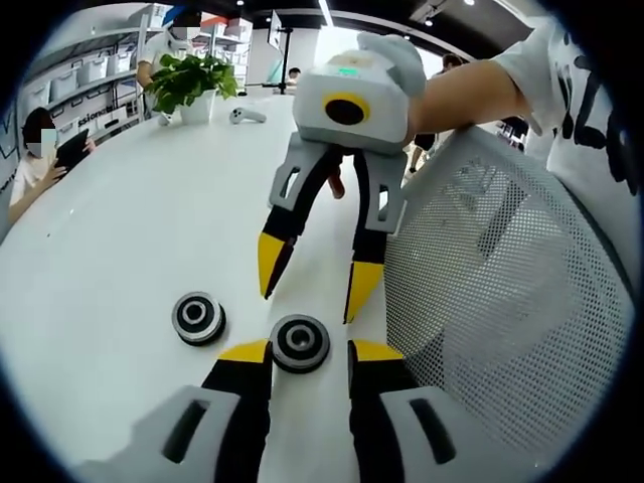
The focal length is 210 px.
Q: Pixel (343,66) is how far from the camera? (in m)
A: It's 0.085 meters away.
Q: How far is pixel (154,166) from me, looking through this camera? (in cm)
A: Approximately 33.4 centimeters.
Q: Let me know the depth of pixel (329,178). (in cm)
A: Around 19.9 centimeters.
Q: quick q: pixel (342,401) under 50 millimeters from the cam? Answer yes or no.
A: No
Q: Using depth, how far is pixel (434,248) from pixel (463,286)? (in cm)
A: It comes to 6.1 centimeters.
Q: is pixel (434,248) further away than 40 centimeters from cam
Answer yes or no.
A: No
